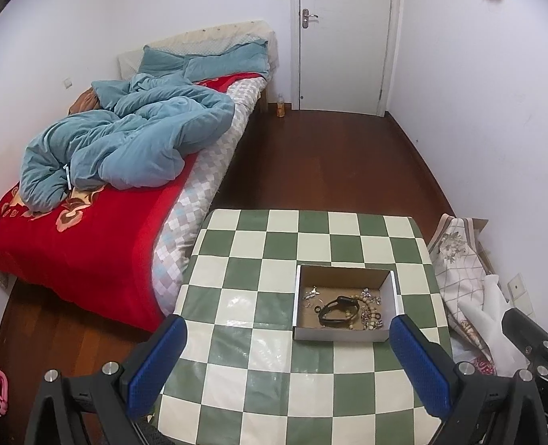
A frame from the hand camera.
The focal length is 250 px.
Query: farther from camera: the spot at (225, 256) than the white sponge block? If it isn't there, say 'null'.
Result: null
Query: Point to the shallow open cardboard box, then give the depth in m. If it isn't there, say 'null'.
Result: (344, 334), 0.369 metres
